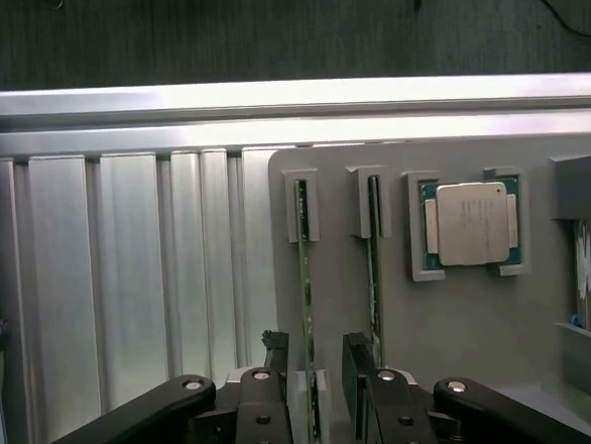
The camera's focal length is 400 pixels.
Input: How far off is the square silver processor at [471, 224] from the grey fixture at [453, 336]? Write numbers in words.
Output: seven centimetres
Input: Tell which is farther away: the grey fixture at [453, 336] or the point at [391, 62].
Output: the point at [391, 62]
Input: Ranking the square silver processor at [471, 224] and the point at [499, 0] by distance from the camera, which comes out farther?
Output: the point at [499, 0]
Input: At what distance from the camera does the slatted tabletop at [129, 278] appear? Write numbers in words.
Output: twenty-two centimetres
Input: i need the depth for the point at [45, 308]
Write numbers in words.
Output: twenty-two centimetres
Input: Depth reading at the point at [508, 363]? Write numbers in words.
Output: twenty-two centimetres
